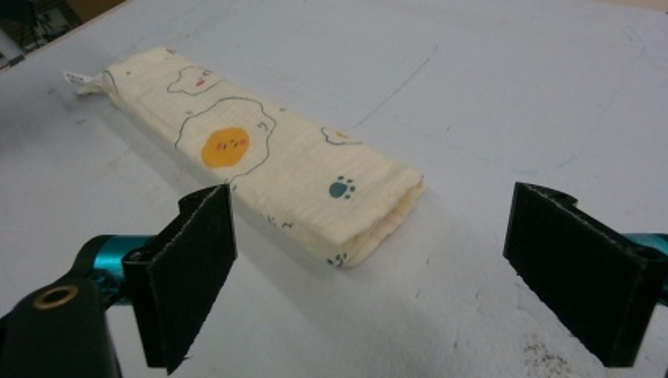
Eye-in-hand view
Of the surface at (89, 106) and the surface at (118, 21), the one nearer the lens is the surface at (89, 106).
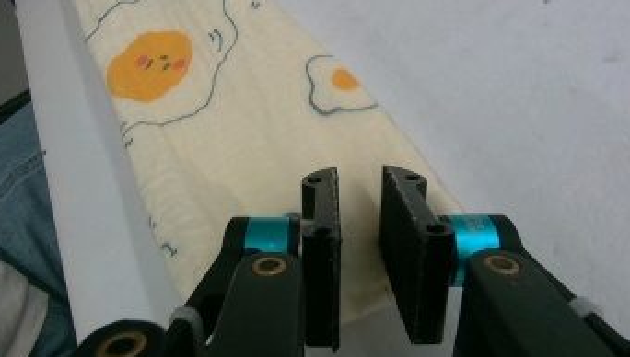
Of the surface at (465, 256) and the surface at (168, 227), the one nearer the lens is the surface at (465, 256).
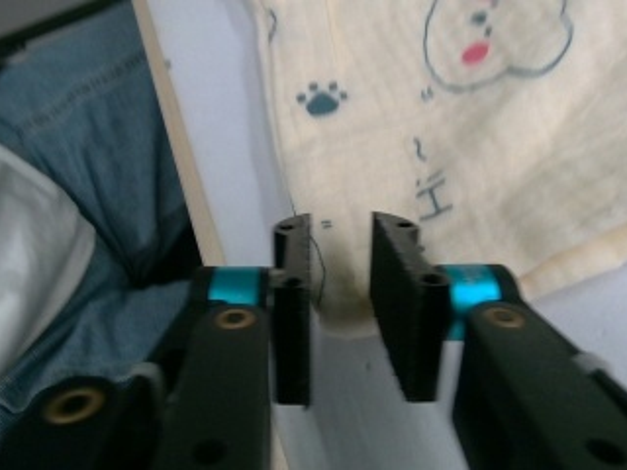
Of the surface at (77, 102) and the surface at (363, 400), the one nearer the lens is the surface at (363, 400).
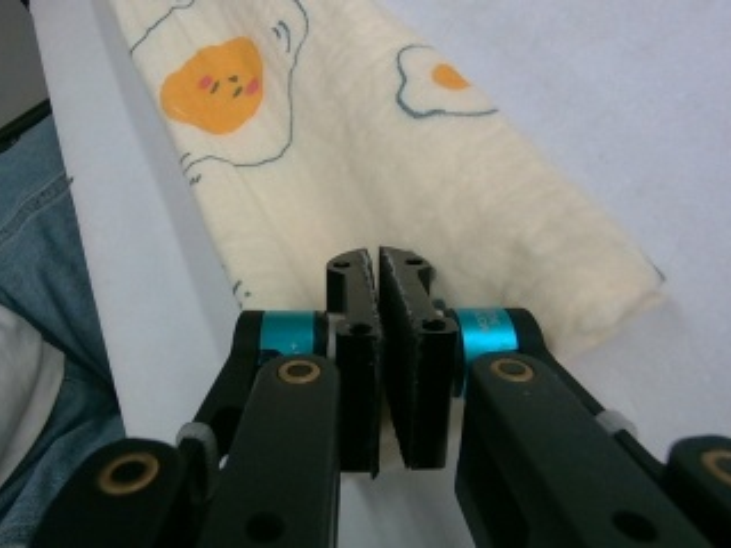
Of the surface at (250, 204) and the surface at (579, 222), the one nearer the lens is the surface at (579, 222).
